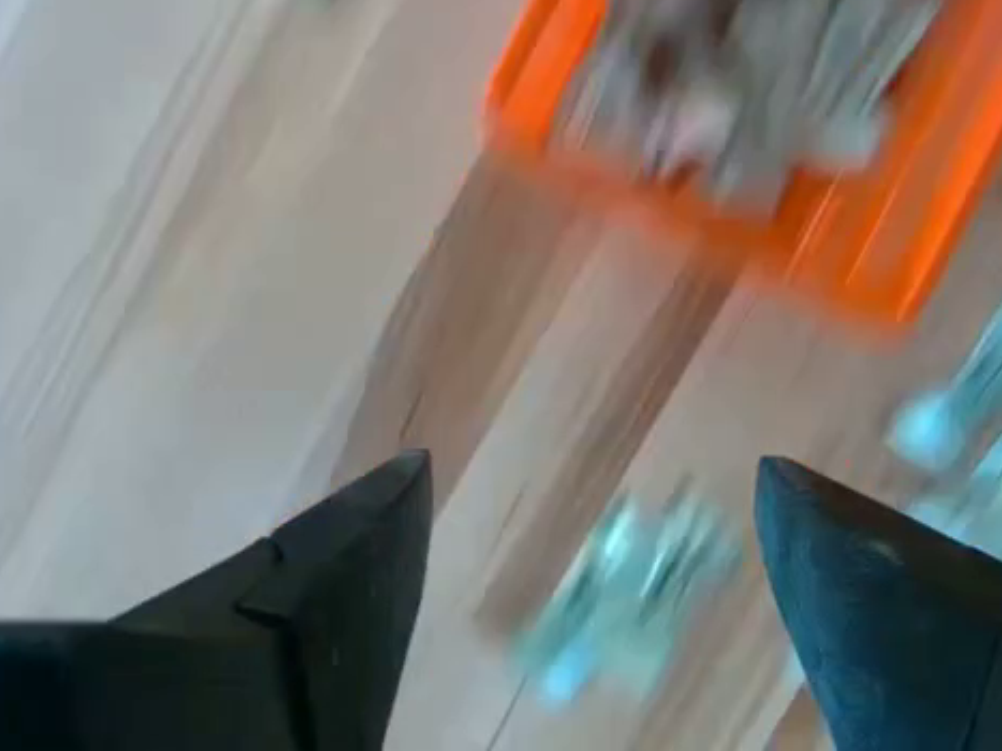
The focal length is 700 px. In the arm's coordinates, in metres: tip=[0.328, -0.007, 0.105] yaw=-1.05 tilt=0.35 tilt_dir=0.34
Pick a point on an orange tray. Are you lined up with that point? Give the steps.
Orange tray: pixel (852, 243)
Going straight down, the gripper lands at: (553, 431)
Offset right in the image ~ 0.082 m
Offset up in the image ~ 0.054 m
Image right, in the arm's axes = (cos(yaw), sin(yaw)) = (cos(-1.05), sin(-1.05)) = (0.498, -0.867)
Image up, in the arm's axes = (-sin(yaw), cos(yaw)) = (0.867, 0.498)
Move = offset right * image right + offset up * image up = 0.082 * (0.498, -0.867) + 0.054 * (0.867, 0.498) = (0.088, -0.044) m
New position = tip + move = (0.328, -0.007) + (0.088, -0.044) = (0.416, -0.051) m
Length of the move = sqrt(0.088**2 + (-0.044)**2) = 0.098 m
Lined up (within 0.02 m)? 0.098 >= 0.02, so no
